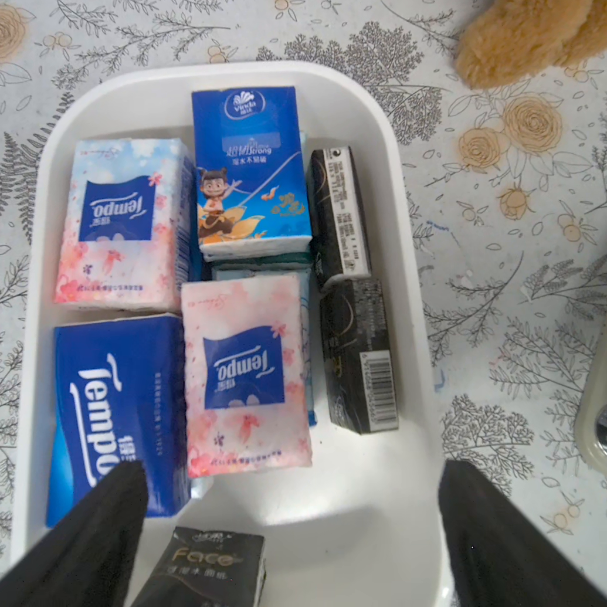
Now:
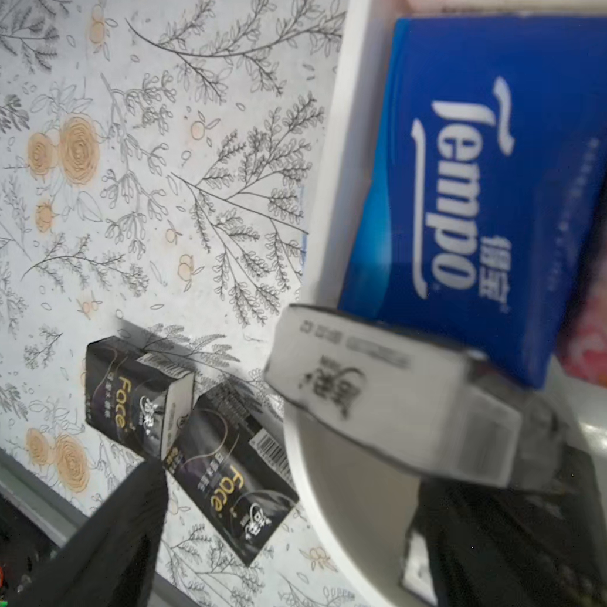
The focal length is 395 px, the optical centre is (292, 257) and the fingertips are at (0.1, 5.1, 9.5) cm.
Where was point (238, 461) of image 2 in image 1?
out of view
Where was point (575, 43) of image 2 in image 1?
[136, 326]
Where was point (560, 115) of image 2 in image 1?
[140, 365]
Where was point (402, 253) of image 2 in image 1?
[77, 465]
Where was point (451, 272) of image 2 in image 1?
[107, 465]
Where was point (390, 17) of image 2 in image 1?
[51, 314]
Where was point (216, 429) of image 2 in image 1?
out of view
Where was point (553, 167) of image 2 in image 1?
[143, 391]
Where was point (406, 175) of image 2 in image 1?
[72, 416]
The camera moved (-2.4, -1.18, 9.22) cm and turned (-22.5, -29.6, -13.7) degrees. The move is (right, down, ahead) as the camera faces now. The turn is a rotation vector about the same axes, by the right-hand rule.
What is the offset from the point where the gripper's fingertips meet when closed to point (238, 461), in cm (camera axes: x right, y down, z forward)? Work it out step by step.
Match in image 1: out of view, so can't triangulate
Depth: about 17.7 cm
Right of the camera: about -2.4 cm
Down from the camera: about 8.5 cm
Offset = (right, down, depth) - fingertips = (-2.4, 8.5, 17.7) - (0.1, 5.1, 9.5) = (-2.5, 3.4, 8.2) cm
Would the fingertips close on that exact spot? no
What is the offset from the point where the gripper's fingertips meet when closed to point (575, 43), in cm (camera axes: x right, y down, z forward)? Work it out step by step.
Match in image 1: (136, 326)
Lens distortion: small
With the camera's turn undone = (136, 326) rotated by (22.5, 29.6, 13.7) degrees = (355, 154)
Parallax in x = 355 - 575 = -220 px
Pixels from centre = 355 - 292 = 63 px
Depth = (focal length * move right - pixels from centre * move ahead) / parallax = (395 * (-2.4) - 63 * 9.22) / (-220) = (-948 - 580.86) / (-220) = -1528.86 / (-220) = 6.9 cm
Right of the camera: about 5.0 cm
Down from the camera: about -3.5 cm
Offset = (right, down, depth) - fingertips = (5.0, -3.5, 6.9) - (0.1, 5.1, 9.5) = (4.9, -8.6, -2.6) cm
Would the fingertips close on that exact spot? no
